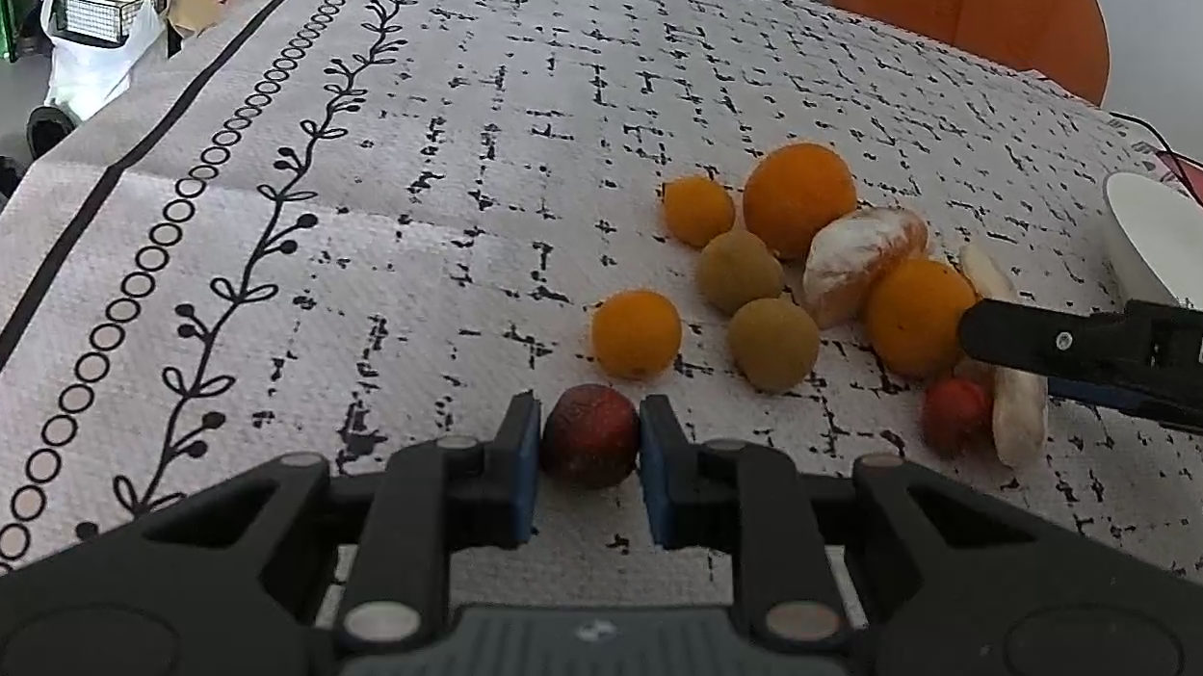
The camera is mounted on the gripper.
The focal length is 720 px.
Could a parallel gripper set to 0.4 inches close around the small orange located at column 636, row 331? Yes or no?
no
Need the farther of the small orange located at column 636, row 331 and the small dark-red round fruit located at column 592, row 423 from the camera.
the small orange
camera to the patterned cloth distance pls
about 8.6 inches
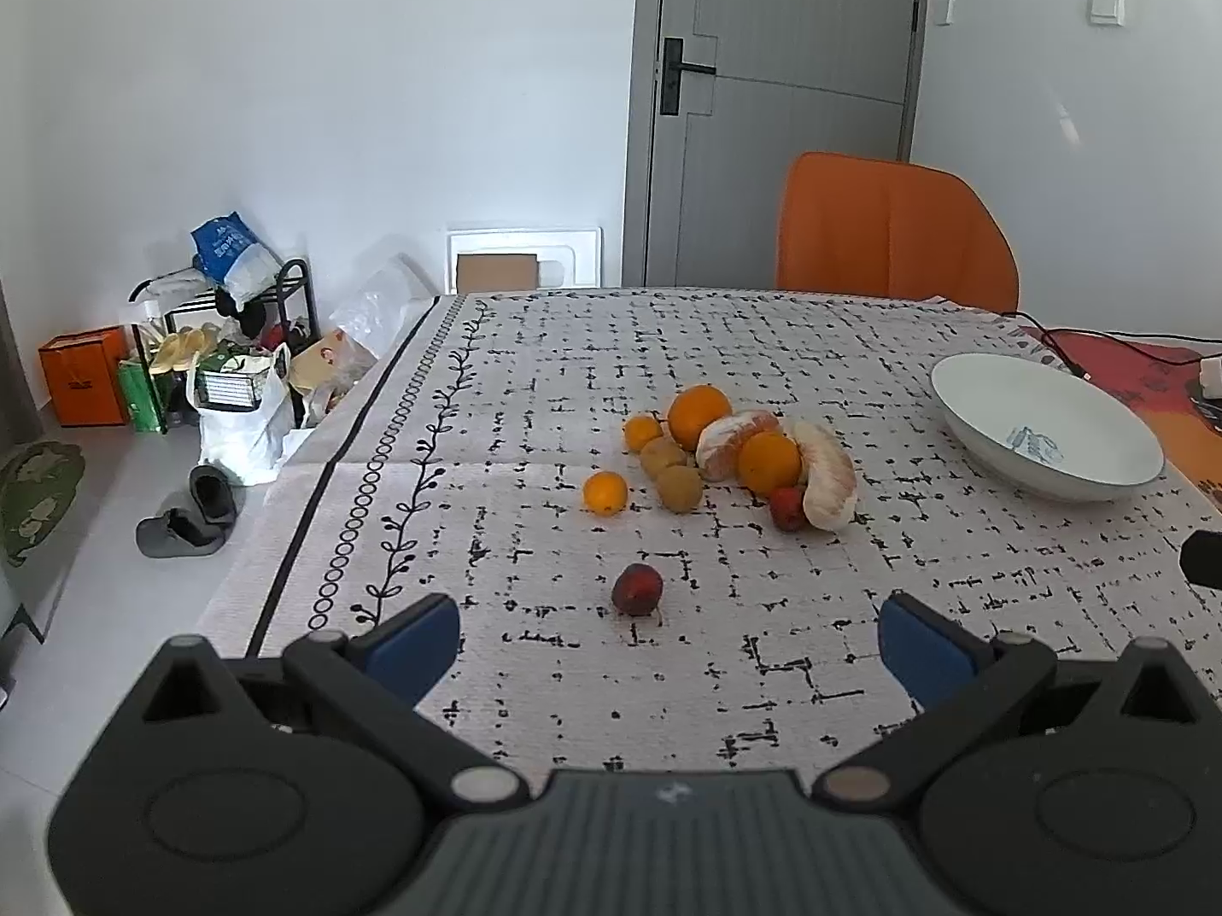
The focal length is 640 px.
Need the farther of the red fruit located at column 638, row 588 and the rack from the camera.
the rack
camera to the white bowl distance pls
about 18.7 inches
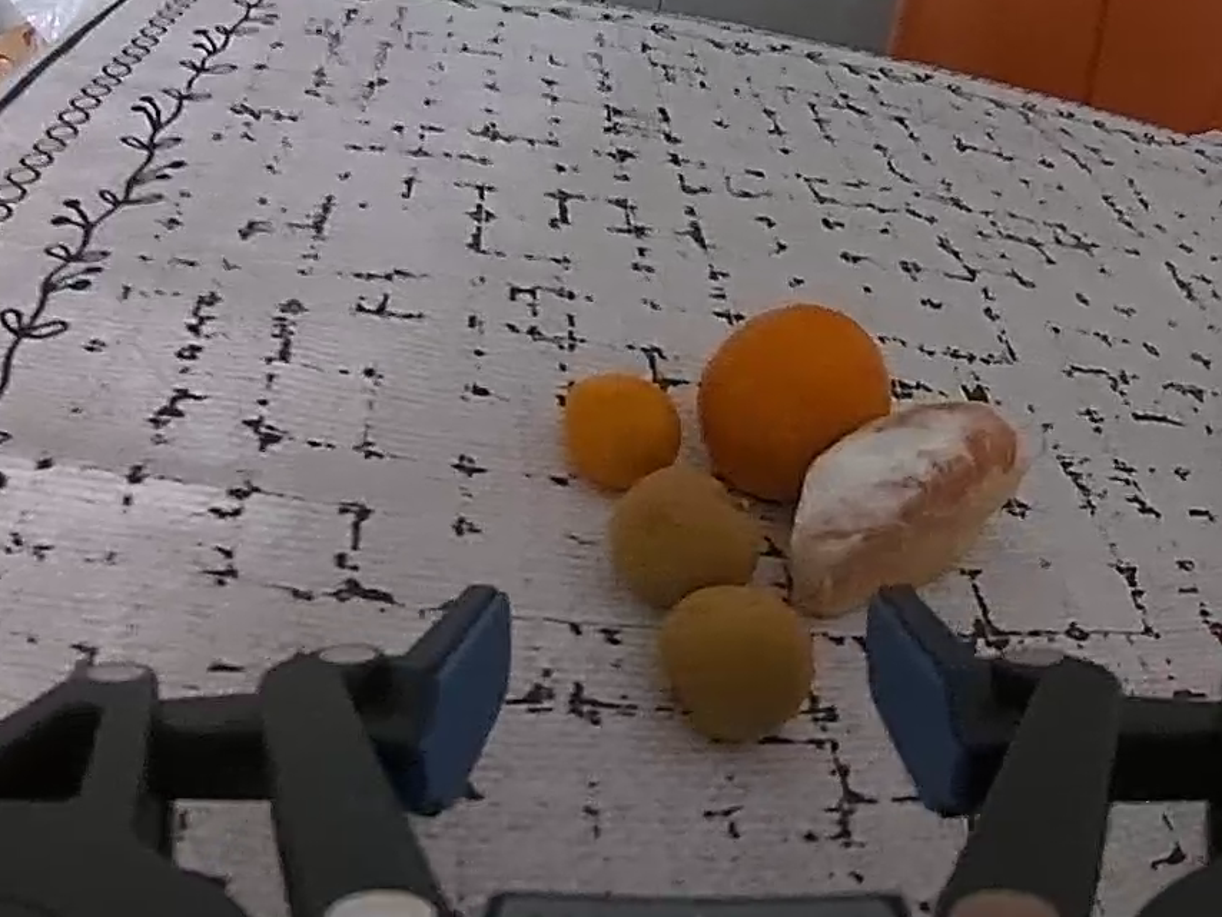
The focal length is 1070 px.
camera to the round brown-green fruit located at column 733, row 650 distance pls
about 6.9 inches
